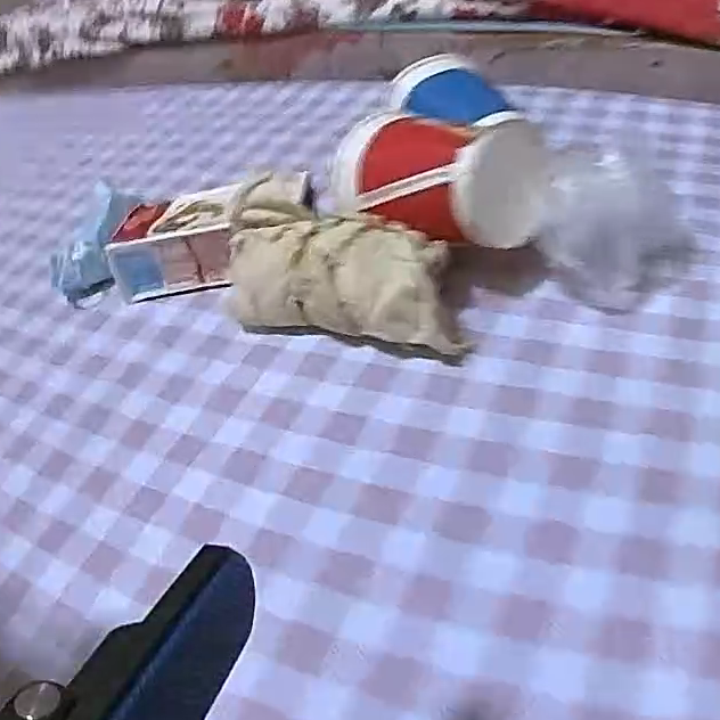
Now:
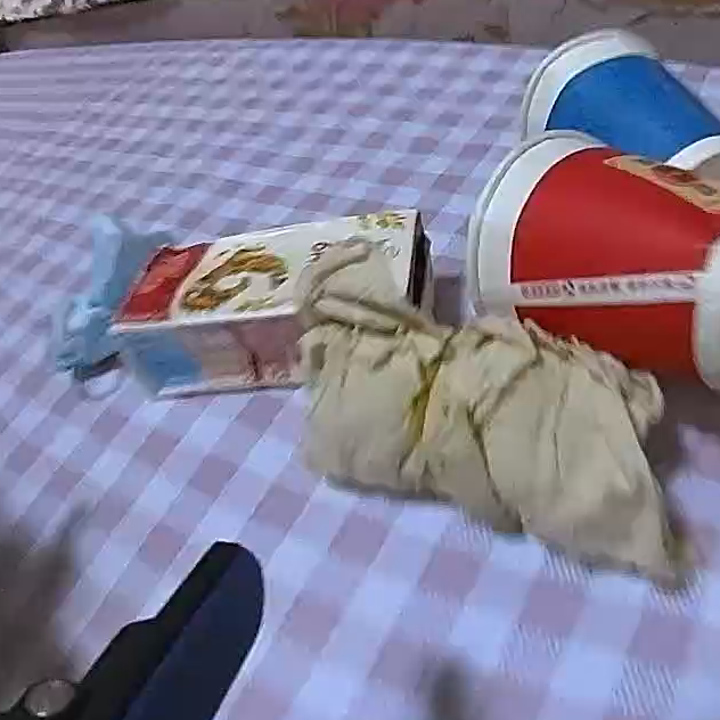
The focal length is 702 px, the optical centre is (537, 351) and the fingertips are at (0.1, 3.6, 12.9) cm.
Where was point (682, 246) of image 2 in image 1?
[447, 155]
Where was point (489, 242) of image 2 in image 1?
[345, 173]
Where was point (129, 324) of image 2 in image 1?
[118, 243]
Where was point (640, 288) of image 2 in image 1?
[422, 180]
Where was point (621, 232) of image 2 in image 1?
[415, 155]
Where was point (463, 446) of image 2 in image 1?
[322, 275]
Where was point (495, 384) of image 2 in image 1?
[341, 241]
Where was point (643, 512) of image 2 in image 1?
[425, 305]
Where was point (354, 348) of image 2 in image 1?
[262, 232]
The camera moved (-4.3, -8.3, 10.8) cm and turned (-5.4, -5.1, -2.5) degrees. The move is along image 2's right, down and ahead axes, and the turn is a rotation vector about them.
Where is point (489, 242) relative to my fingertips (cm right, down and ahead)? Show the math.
Same point in image 1: (345, 173)
Lens distortion: too large to triangulate
Estimated depth: about 19.6 cm
Right of the camera = (x - centre x) * depth / focal length = (489 - 537) * 19.6 / 702 = -1.3 cm
Down from the camera = (y - centre y) * depth / focal length = (242 - 351) * 19.6 / 702 = -3.0 cm
From the fingertips = (right, down, depth) - fingertips = (-1.3, -3.0, 19.6) - (0.1, 3.6, 12.9) = (-1.4, -6.6, 6.7) cm
Between the fingers? no
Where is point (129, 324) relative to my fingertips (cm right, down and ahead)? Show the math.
Same point in image 1: (118, 243)
Lens distortion: too large to triangulate
Estimated depth: about 21.1 cm
Right of the camera: about -14.0 cm
Down from the camera: about -0.9 cm
From the fingertips = (right, down, depth) - fingertips = (-14.0, -0.9, 21.1) - (0.1, 3.6, 12.9) = (-14.1, -4.5, 8.2) cm
Between the fingers? no
